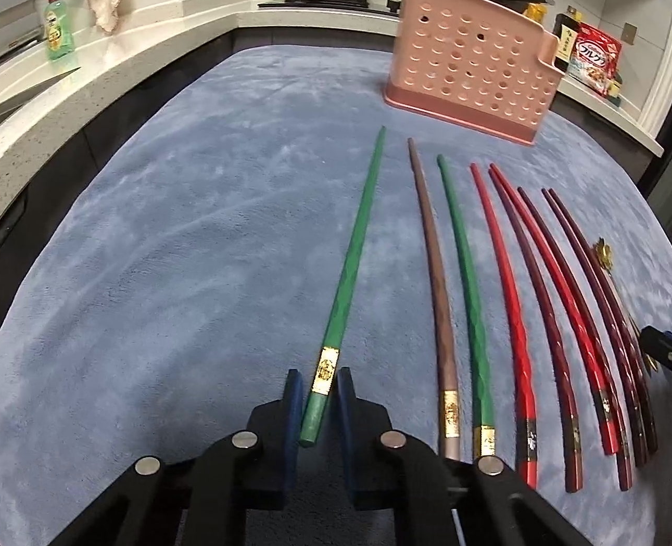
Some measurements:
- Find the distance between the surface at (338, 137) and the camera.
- It's 23.6 centimeters away.
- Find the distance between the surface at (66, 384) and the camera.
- It's 10.1 centimeters away.
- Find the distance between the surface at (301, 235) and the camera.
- It's 16.7 centimeters away.
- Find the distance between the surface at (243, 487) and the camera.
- It's 5.9 centimeters away.
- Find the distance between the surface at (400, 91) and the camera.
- It's 28.7 centimeters away.
